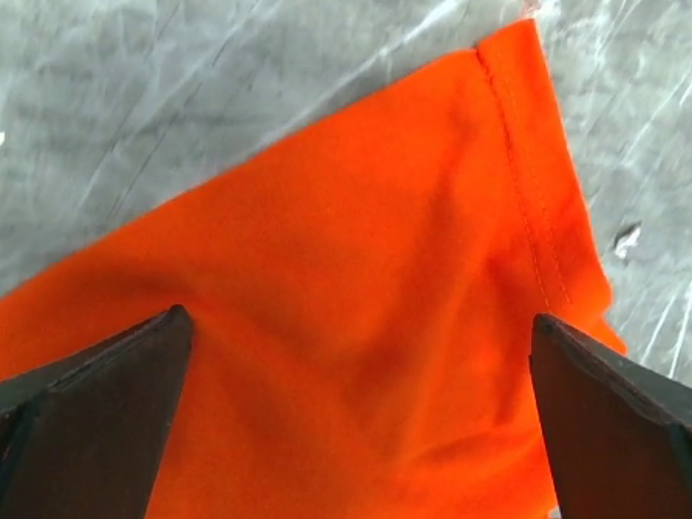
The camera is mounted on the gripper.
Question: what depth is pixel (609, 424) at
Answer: 95 mm or so.

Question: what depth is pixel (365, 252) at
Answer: 167 mm or so.

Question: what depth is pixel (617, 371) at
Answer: 101 mm or so.

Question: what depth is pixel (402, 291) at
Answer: 173 mm or so.

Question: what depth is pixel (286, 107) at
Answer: 156 mm or so.

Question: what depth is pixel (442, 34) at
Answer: 169 mm or so.

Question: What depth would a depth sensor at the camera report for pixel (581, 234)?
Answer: Looks like 191 mm.

